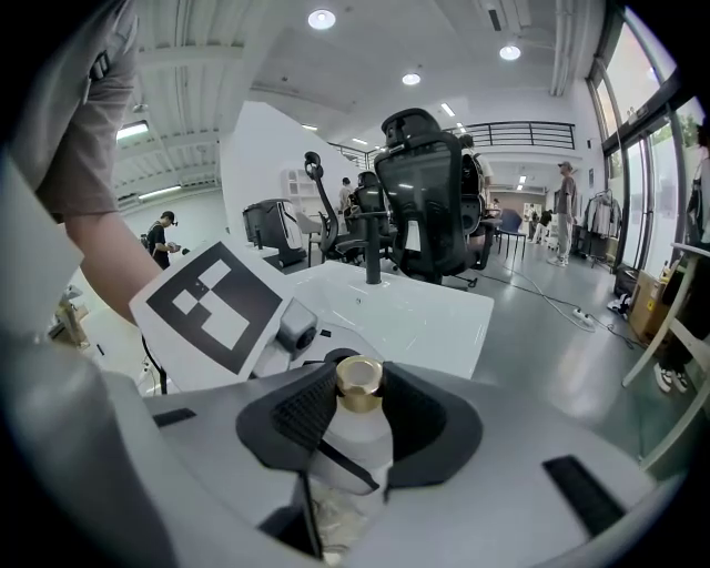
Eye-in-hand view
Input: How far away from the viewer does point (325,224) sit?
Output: ~1.37 m
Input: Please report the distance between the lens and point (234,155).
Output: ~2.02 m
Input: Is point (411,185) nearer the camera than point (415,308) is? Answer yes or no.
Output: No
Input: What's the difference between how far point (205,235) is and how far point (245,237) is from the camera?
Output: ~1.20 m
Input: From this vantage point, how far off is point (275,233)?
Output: ~2.32 m
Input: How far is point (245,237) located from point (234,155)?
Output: ~1.44 m
